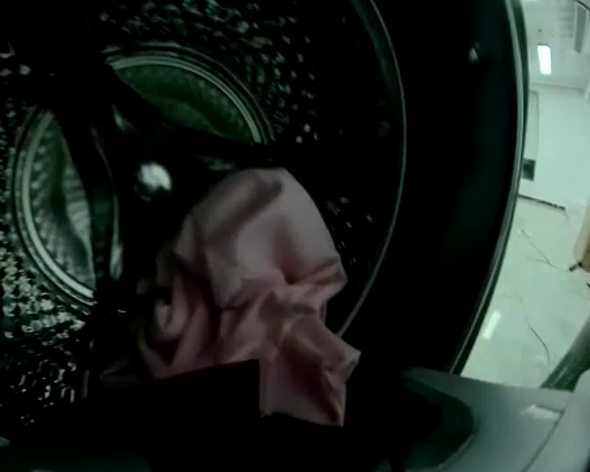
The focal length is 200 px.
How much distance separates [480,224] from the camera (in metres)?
0.10

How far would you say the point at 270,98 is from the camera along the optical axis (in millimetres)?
360

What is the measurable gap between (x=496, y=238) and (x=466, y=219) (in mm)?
28

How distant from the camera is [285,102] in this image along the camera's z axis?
1.115 feet

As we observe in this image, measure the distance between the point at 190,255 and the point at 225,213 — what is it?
1.34 inches

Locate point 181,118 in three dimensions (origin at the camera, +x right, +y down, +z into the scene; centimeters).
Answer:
(-21.5, -22.5, 33.1)

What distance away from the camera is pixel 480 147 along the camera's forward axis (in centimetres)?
9.7

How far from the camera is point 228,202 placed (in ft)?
0.40

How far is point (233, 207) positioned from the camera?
0.398ft

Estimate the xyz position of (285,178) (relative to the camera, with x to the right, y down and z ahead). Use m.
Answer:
(-0.006, -0.036, 0.123)

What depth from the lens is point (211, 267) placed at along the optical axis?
11.1 cm

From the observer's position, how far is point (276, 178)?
123 mm

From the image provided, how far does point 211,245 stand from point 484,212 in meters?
0.18

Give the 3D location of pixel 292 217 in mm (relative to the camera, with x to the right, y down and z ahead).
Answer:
(-2, -11, 122)

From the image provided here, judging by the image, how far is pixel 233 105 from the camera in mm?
399
